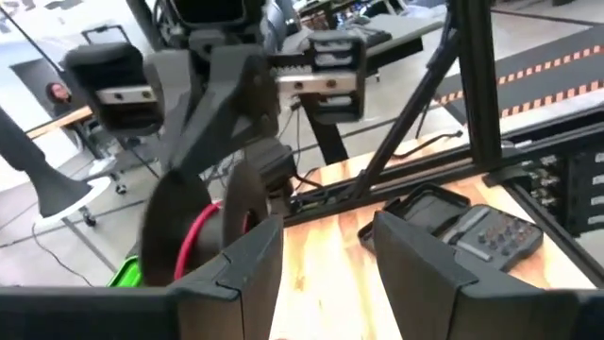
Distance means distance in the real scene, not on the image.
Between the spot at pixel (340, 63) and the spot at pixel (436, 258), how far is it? 144 mm
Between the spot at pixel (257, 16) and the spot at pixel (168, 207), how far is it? 135 mm
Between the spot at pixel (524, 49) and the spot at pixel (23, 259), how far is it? 4832 mm
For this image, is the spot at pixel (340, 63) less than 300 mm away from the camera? yes
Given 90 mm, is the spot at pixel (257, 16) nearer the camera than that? no
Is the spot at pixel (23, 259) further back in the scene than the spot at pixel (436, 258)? yes
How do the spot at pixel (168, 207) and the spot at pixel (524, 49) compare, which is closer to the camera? the spot at pixel (168, 207)
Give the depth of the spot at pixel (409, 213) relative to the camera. 485 mm
